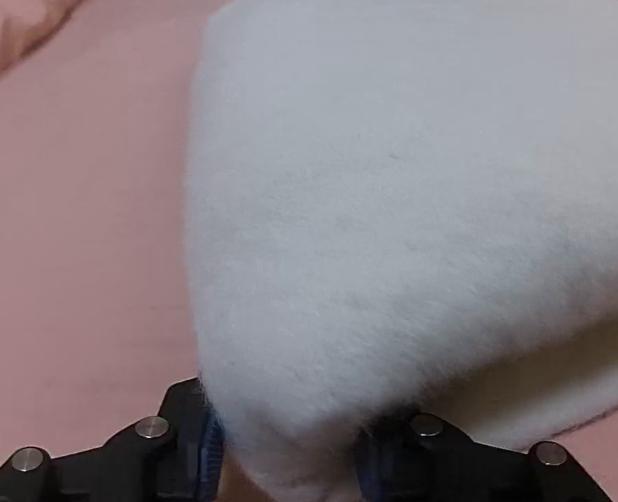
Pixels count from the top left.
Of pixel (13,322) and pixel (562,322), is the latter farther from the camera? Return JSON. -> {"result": false}
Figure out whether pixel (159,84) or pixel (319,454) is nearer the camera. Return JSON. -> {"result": "pixel (319,454)"}
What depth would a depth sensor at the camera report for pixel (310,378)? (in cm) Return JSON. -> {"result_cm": 6.0}
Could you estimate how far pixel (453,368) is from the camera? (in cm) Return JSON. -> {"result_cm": 6.3}
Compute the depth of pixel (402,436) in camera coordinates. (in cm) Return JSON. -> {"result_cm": 7.7}
